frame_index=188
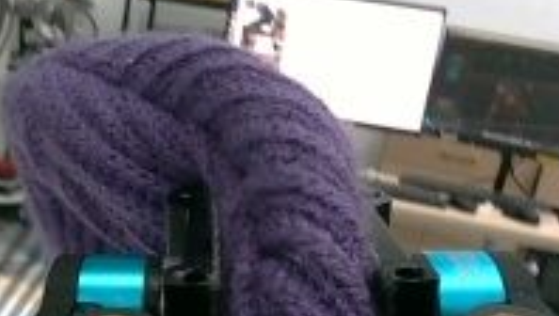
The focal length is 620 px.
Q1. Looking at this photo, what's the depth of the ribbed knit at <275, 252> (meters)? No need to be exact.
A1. 0.08 m

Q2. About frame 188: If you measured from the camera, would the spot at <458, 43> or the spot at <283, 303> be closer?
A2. the spot at <283, 303>

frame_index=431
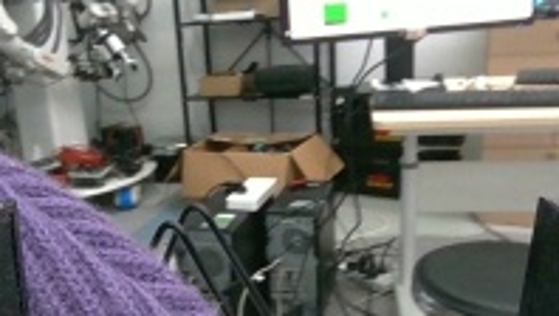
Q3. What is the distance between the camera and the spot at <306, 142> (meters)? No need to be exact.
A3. 2.73 m

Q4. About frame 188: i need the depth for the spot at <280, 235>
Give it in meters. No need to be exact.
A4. 0.08 m

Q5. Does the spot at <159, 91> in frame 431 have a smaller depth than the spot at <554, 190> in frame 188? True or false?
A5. false

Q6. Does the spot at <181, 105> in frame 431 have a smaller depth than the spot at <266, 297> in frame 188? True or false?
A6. false

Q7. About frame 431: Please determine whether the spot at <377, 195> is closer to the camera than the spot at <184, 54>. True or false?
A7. true

